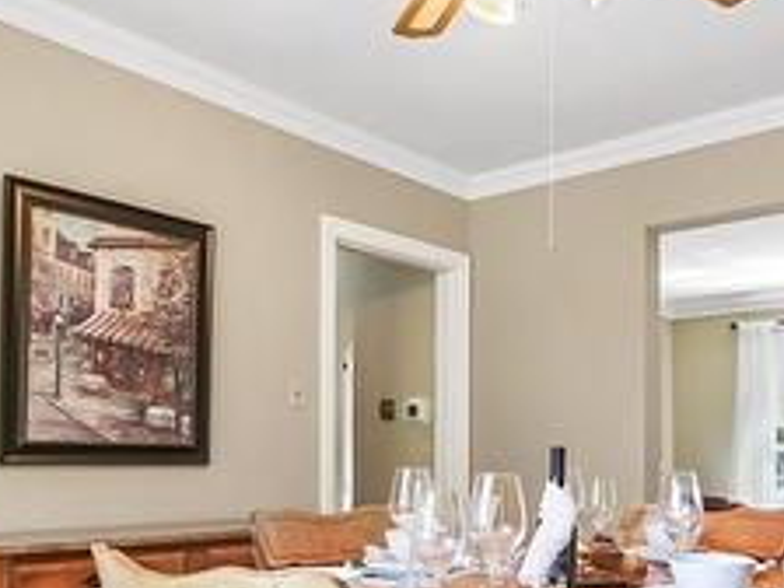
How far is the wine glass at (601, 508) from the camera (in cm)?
196.7
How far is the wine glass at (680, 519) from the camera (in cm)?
182.3
